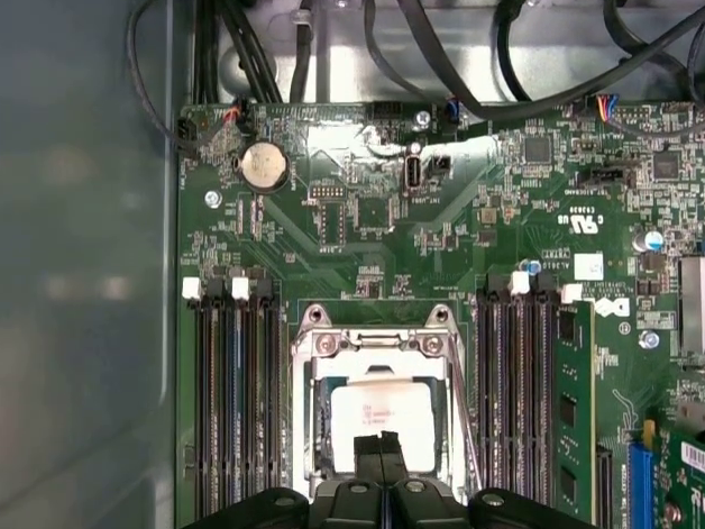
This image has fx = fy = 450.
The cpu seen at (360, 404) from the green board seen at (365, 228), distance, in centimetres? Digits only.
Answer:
7.7
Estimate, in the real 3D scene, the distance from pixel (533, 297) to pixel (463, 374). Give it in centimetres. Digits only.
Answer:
4.5
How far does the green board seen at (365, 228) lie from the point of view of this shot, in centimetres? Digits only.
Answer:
20.0
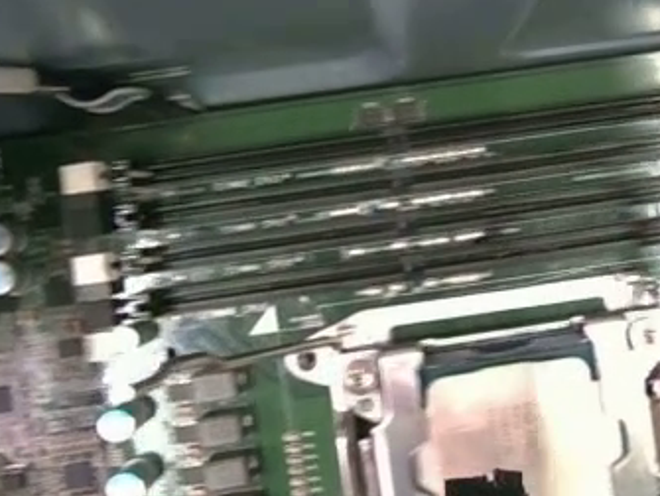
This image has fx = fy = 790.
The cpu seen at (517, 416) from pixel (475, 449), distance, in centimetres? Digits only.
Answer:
1.2
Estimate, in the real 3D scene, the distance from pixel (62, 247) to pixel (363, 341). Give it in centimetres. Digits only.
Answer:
7.6
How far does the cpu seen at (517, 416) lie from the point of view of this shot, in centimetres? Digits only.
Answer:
18.1
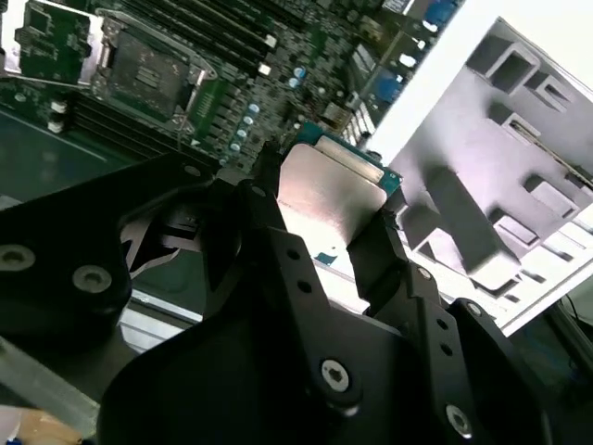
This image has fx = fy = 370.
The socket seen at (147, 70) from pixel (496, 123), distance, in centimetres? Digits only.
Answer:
31.5
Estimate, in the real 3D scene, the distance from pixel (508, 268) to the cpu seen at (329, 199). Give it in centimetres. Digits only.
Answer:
17.7
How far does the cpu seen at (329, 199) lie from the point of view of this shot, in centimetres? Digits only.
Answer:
14.3
